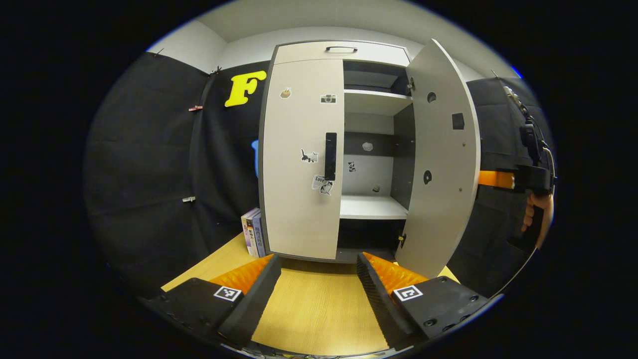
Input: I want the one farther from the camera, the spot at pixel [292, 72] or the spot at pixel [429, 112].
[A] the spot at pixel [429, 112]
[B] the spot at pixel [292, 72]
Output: B
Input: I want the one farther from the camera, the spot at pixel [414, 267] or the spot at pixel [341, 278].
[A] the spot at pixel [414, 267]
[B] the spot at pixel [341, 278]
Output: B
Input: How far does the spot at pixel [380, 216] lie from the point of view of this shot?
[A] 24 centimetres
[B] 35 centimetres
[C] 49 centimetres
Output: C
